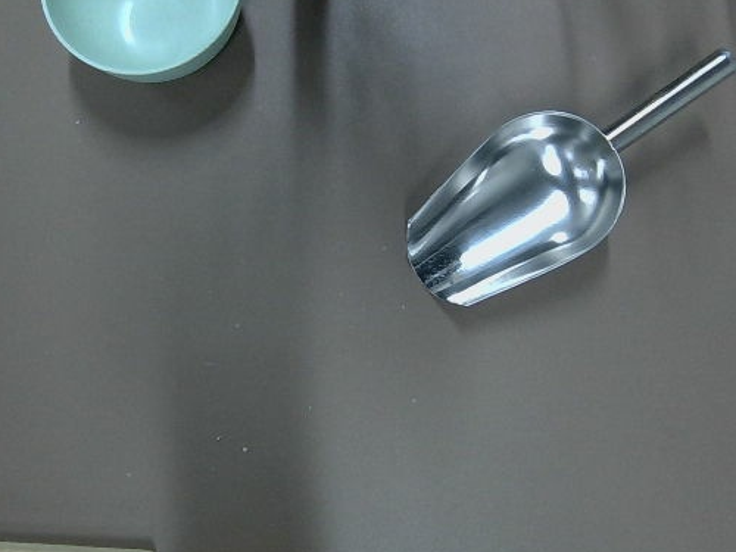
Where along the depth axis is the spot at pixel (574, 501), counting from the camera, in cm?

About 44.9 centimetres from the camera.

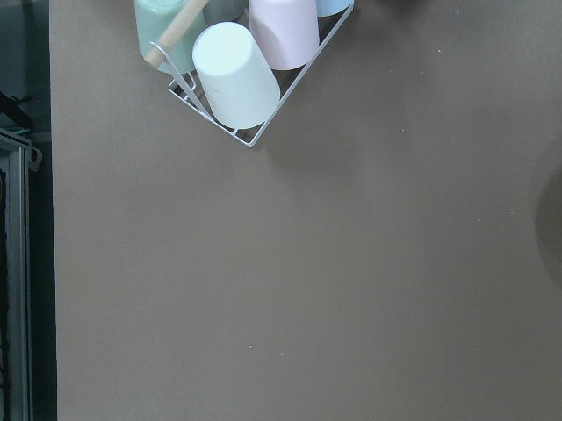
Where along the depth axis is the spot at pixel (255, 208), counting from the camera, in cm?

About 50.1 centimetres from the camera.

